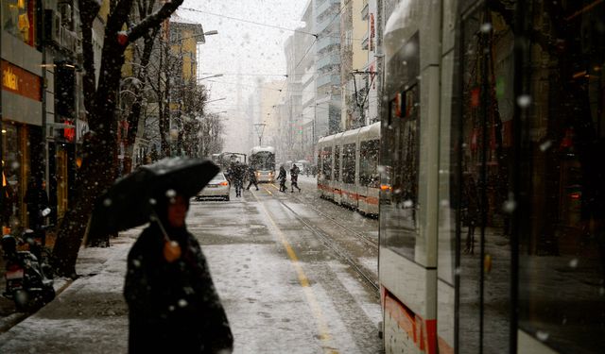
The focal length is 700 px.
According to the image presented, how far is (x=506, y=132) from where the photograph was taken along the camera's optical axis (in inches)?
131

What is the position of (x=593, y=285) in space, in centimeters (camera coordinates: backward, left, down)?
(-318, -133, 50)

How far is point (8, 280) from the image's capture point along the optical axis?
9.27m

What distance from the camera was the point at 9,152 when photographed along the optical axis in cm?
1814

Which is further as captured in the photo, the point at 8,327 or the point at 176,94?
the point at 176,94

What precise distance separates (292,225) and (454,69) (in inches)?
706

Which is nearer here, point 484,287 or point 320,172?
point 484,287

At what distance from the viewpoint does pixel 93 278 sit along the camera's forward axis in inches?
469

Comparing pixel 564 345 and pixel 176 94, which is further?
pixel 176 94

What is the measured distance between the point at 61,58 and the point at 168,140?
1108cm

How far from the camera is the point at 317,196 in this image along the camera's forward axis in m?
40.7

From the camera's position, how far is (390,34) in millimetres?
5898

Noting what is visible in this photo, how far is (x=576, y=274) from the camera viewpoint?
3.28 m

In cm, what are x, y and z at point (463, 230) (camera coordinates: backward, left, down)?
(-384, -89, 30)

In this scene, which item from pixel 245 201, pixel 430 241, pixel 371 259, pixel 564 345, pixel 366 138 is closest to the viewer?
pixel 564 345

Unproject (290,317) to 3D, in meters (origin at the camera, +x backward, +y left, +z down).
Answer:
(-8.64, 0.15, 1.75)

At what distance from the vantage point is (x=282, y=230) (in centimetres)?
1995

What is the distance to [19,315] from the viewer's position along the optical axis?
9.05 metres

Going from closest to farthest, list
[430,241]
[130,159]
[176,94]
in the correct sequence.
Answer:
[430,241] < [130,159] < [176,94]

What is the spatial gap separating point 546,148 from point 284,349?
4648 millimetres

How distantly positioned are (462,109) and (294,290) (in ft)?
23.0

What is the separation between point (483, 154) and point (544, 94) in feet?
2.12

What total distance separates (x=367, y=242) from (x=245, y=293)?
7.00 meters
